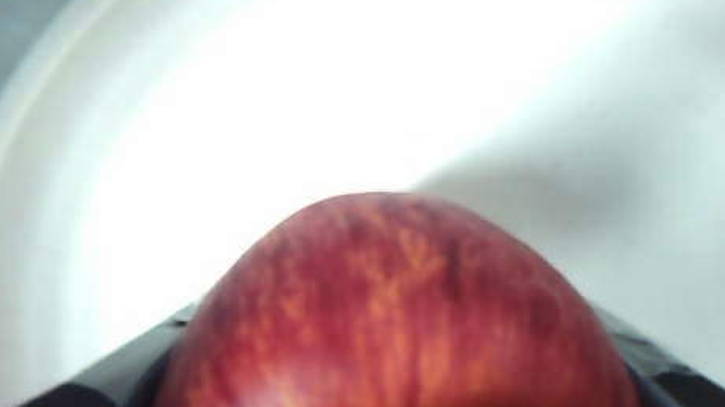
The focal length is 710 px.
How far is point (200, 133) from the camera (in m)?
0.16
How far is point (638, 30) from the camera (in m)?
0.16
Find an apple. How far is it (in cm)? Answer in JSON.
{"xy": [390, 347], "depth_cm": 7.9}
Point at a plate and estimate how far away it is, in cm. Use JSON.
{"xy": [527, 32], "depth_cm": 16.3}
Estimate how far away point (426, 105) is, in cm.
16.2
